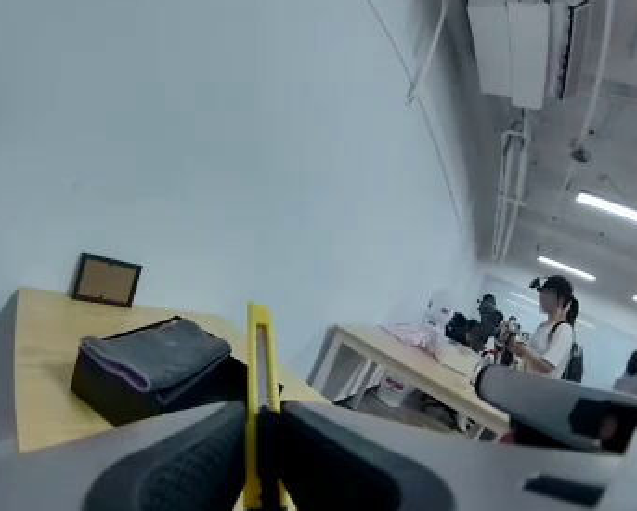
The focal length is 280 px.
<question>Compare the depth of the point at (277, 266) and the point at (346, 207). Which is farther?
1) the point at (346, 207)
2) the point at (277, 266)</question>
<answer>1) the point at (346, 207)</answer>
<question>The point at (444, 255) is how far from the point at (54, 183)?
1) 503 cm
2) 329 cm</question>
<answer>2) 329 cm</answer>
<question>Is the point at (117, 422) less than 20 cm away from where the picture was taken?
1) No
2) Yes</question>
<answer>1) No</answer>
<question>From this vantage point, how far off is the point at (151, 240)?
1) 60 cm
2) 36 cm</question>
<answer>1) 60 cm</answer>
